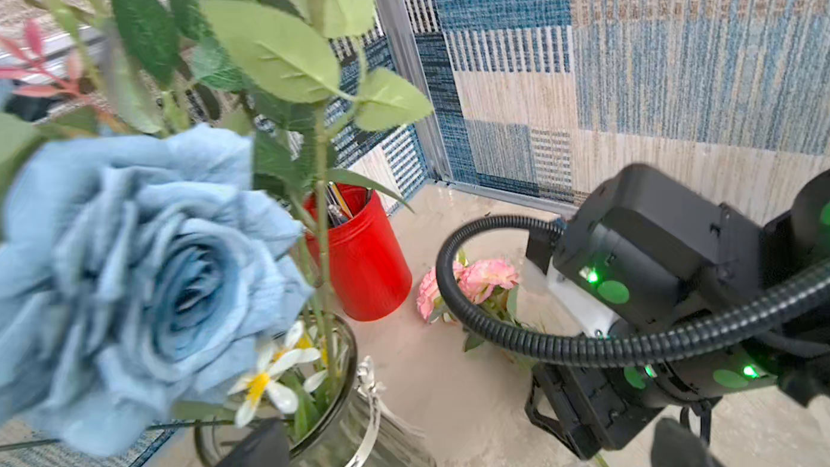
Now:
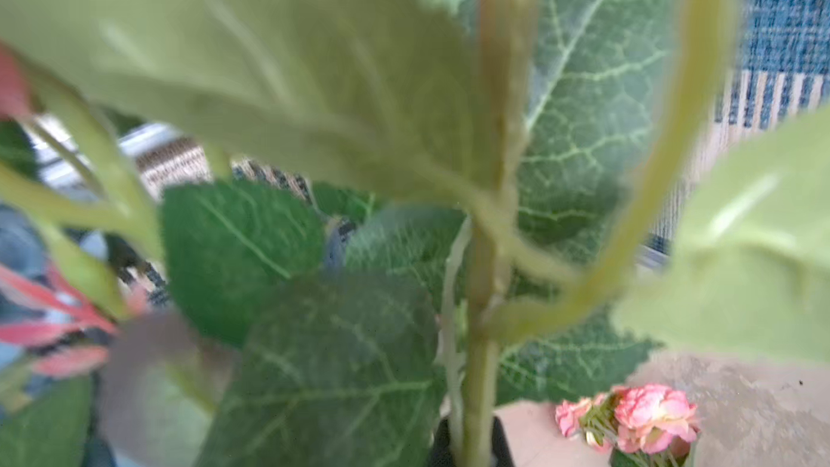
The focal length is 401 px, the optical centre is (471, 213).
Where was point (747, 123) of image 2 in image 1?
[528, 69]
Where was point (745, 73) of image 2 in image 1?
[518, 31]
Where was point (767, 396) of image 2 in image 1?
hidden
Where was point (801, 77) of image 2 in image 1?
[548, 29]
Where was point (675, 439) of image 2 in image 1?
[497, 288]
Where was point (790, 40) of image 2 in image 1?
[537, 3]
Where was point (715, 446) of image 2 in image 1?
[533, 297]
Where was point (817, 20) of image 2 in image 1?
out of view
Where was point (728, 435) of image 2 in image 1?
[541, 288]
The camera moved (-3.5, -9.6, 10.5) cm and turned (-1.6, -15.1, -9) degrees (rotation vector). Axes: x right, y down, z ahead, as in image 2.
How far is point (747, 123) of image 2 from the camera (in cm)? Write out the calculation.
In image 1: (528, 69)
Lens distortion: small, but non-square pixels can throw off triangulation
Depth by eye ≈ 43.7 cm
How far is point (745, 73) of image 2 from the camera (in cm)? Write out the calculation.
In image 1: (518, 31)
Lens distortion: small, but non-square pixels can throw off triangulation
Depth by eye ≈ 41.2 cm
